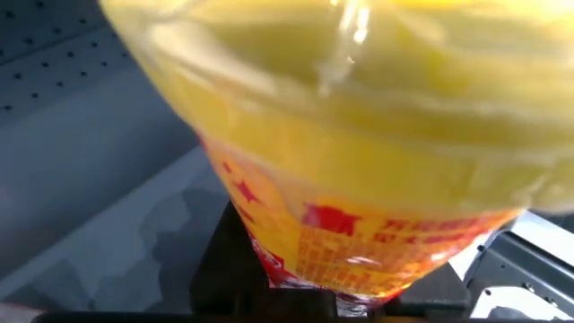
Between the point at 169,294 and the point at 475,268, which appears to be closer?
the point at 169,294

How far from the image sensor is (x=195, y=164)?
0.917 ft

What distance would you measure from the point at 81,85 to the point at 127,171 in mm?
129

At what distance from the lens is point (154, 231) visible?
24.2 cm

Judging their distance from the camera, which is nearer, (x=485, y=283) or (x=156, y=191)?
(x=156, y=191)

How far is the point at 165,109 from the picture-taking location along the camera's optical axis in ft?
1.028

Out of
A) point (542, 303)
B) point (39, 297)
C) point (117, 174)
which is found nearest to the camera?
point (39, 297)

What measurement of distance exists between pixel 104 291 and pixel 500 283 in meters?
0.467

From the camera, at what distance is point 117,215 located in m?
0.245

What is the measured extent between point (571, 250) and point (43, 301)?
58.3cm

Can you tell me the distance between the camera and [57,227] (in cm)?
23.4

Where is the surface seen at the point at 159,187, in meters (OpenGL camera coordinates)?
(-0.114, -0.017, -0.263)

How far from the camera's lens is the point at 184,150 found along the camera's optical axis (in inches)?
11.29

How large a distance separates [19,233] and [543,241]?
58.6 centimetres

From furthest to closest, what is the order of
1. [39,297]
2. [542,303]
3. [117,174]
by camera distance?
[542,303] → [117,174] → [39,297]

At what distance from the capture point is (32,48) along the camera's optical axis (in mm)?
268

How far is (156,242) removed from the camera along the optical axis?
23.7 centimetres

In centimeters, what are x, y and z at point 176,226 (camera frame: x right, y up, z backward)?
(-9.2, -5.0, -24.6)

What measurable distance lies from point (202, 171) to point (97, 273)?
0.374ft

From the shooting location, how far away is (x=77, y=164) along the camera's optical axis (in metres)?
0.266

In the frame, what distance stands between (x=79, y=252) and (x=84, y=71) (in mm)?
197

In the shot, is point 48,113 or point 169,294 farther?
point 48,113

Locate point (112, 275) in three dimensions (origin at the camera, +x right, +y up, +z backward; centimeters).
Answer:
(-13.1, -8.2, -22.0)
